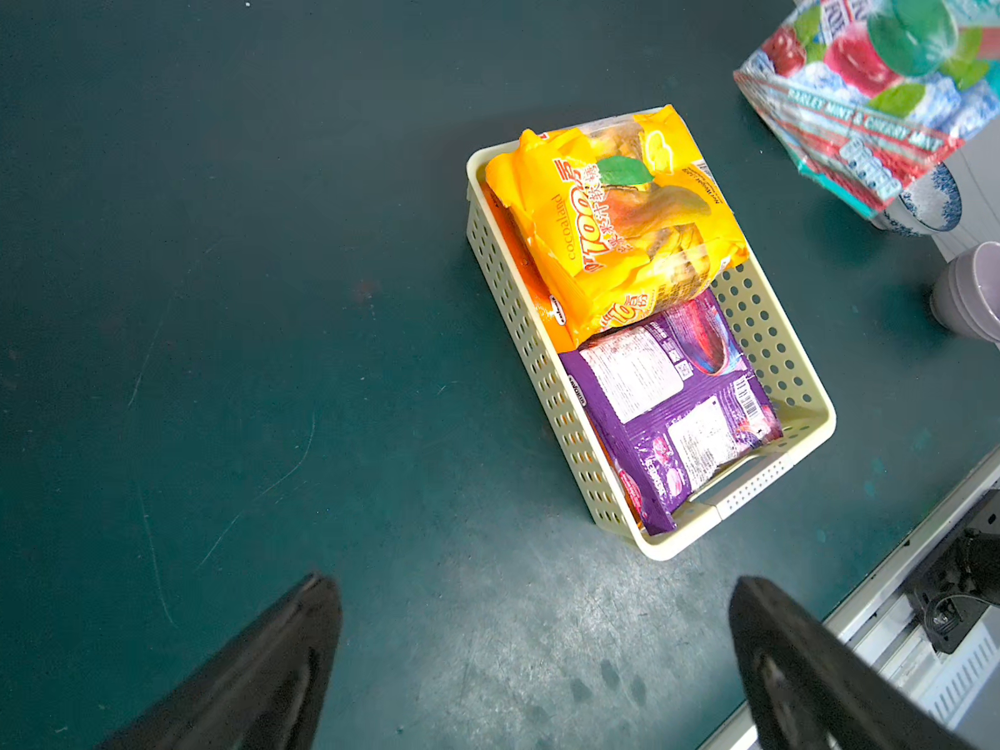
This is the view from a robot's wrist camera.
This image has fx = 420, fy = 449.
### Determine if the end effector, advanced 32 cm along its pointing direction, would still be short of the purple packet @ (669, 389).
No

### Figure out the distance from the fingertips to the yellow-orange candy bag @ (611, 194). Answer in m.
I'd put it at 0.254 m.

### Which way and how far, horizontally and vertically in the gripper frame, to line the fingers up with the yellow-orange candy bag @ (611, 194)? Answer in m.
It's 0.052 m to the right and 0.055 m up in the gripper's frame.

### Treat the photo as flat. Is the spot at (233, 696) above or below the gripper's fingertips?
The spot at (233, 696) appears below the gripper's fingertips in the photo.

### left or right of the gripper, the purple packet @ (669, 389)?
The purple packet @ (669, 389)? right.

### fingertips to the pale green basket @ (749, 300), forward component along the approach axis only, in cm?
Something like 29.0 cm.

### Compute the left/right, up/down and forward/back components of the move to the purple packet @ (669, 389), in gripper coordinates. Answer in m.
The fingertips will meet the purple packet @ (669, 389) after a gripper-frame move of 0.097 m to the right, 0.066 m down and 0.203 m forward.

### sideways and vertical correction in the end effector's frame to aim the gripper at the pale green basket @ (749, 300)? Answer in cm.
To line the gripper up with the pale green basket @ (749, 300) in its own frame, it should move 18.7 cm to the right and 3.3 cm down.

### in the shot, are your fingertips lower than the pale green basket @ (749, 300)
Yes.

